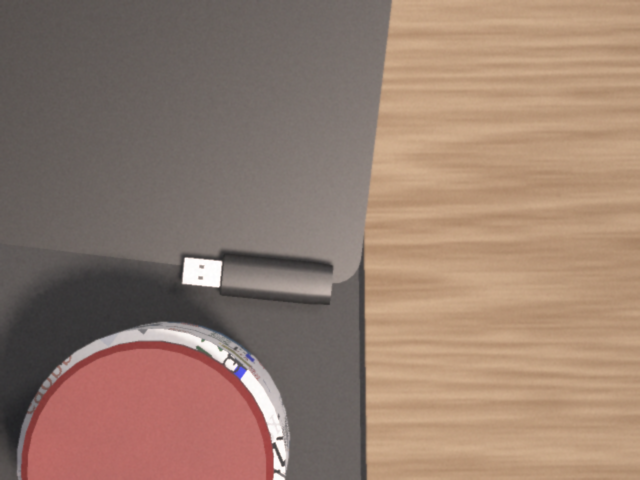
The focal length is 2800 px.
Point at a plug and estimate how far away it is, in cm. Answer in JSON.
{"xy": [263, 278], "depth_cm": 87.6}
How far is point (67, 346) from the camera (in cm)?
88.7
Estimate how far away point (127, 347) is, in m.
0.77
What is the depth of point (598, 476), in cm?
174.4
